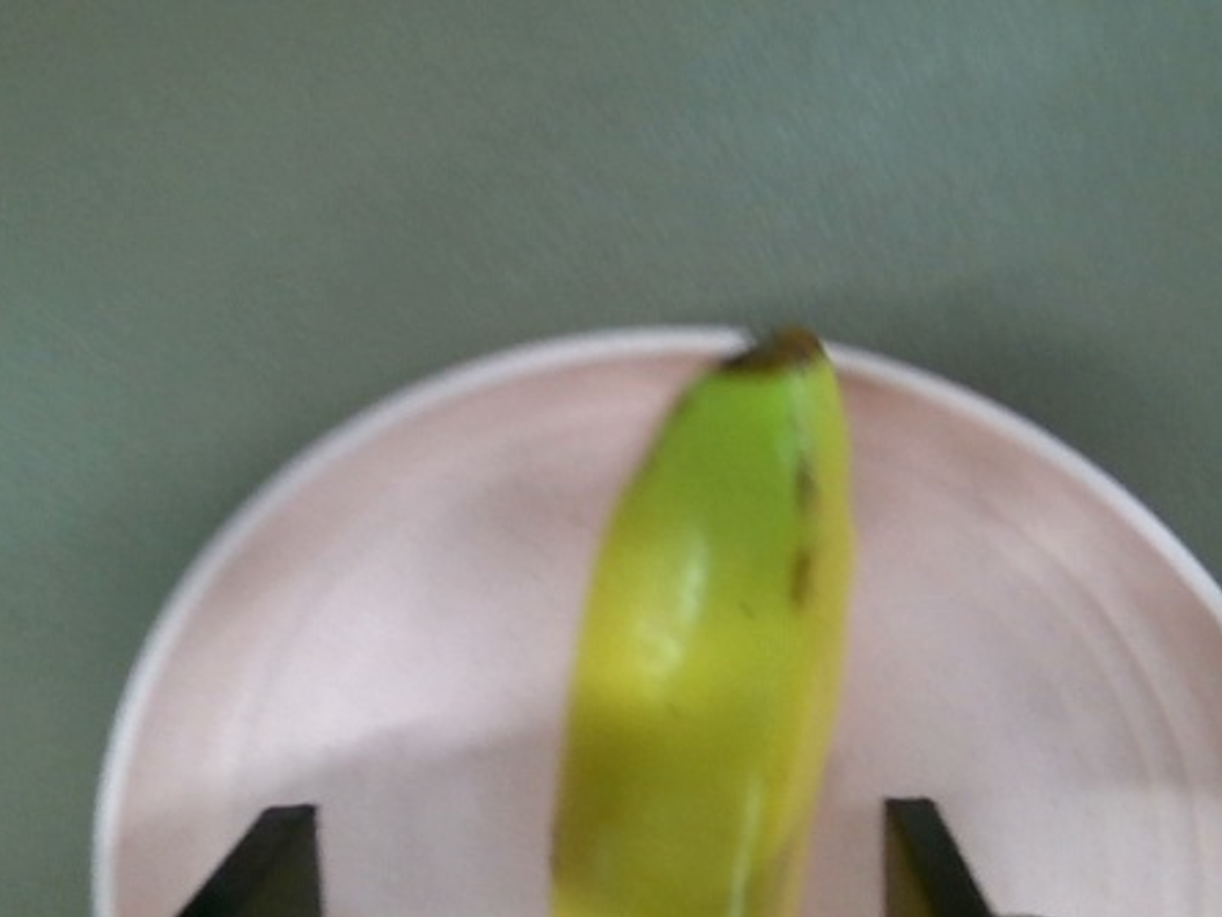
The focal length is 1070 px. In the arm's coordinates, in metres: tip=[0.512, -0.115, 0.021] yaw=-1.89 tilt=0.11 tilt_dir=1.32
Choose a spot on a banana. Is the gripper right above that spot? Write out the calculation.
Banana: at (709, 712)
Spot straight below the gripper: (601, 830)
Gap right in the image ≈ 0.017 m
Gap up in the image ≈ 0.025 m
Image right, in the arm's axes = (cos(yaw), sin(yaw)) = (cos(-1.89), sin(-1.89)) = (-0.314, -0.949)
Image up, in the arm's axes = (-sin(yaw), cos(yaw)) = (0.949, -0.314)
Move = gap right × image right + gap up × image up = 0.017 × (-0.314, -0.949) + 0.025 × (0.949, -0.314) = (0.018, -0.024) m
New position = tip + move = (0.512, -0.115) + (0.018, -0.024) = (0.530, -0.139) m
Distance to move = √(0.018² + (-0.024)²) = 0.030 m
Lined up (within 0.02 m)? 0.030 ≥ 0.02, so no
